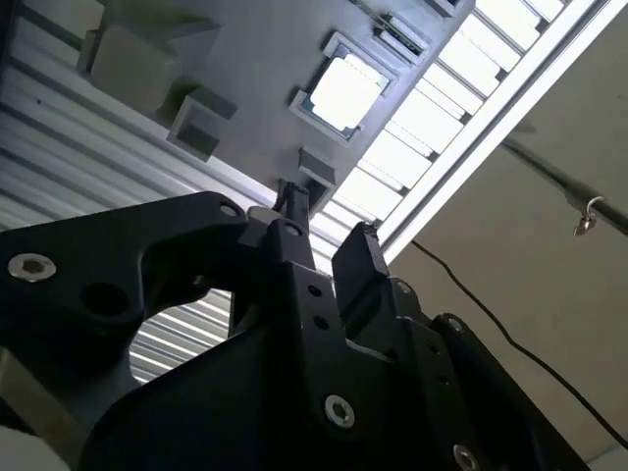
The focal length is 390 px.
Operator: Pixel (x=118, y=30) closer than pixel (x=89, y=155)?
Robot: Yes
Operator: Pixel (x=322, y=245) closer than pixel (x=515, y=261)?
Robot: Yes
Operator: Pixel (x=416, y=127) closer than pixel (x=25, y=261)?
Robot: No
Operator: From where this photo was taken, how far away is pixel (x=404, y=183)?
Robot: Roughly 13.8 inches.
Operator: Estimate the true distance between pixel (x=404, y=183) and pixel (x=322, y=245).
Robot: Roughly 3.9 inches.
Operator: For the log: distance between pixel (x=416, y=127) and pixel (x=25, y=261)?
Robot: roughly 12.1 inches
